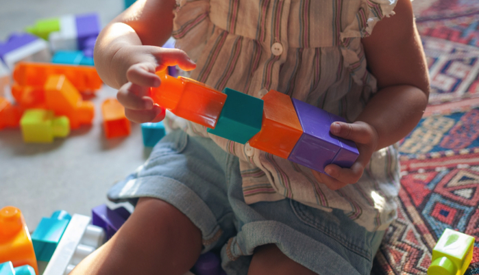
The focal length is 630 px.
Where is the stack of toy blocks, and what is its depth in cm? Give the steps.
Position in the image: (260, 121)
Edge pixels: (153, 88), (357, 154)
Span in pixels = sqrt((357 - 153)^2 + (154 - 88)^2) = 214 px
True span: about 16.1 cm
Distance from the camera = focal length * true span / span in pixels = 630 * 16.1 / 214 = 47.4 cm
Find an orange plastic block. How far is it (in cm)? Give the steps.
Position in the image: (48, 69)
Edge pixels: (13, 72), (101, 79)
Span in pixels = sqrt((101 - 13)^2 + (79 - 72)^2) = 88 px
True span: about 11.2 cm
Distance from the camera = focal length * true span / span in pixels = 630 * 11.2 / 88 = 80.2 cm
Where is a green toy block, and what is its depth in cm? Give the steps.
Position in the image: (239, 117)
Edge pixels: (227, 139), (250, 96)
Span in pixels = sqrt((250 - 227)^2 + (139 - 96)^2) = 49 px
True span: about 3.6 cm
Distance from the camera = focal length * true span / span in pixels = 630 * 3.6 / 49 = 46.3 cm
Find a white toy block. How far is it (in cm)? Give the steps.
Position in the image: (65, 35)
Edge pixels: (59, 50), (72, 15)
Span in pixels = sqrt((72 - 59)^2 + (50 - 15)^2) = 37 px
True span: about 5.3 cm
Distance from the camera = focal length * true span / span in pixels = 630 * 5.3 / 37 = 90.2 cm
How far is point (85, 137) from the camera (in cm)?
74.8
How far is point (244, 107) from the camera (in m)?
0.47
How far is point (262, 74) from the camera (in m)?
0.55
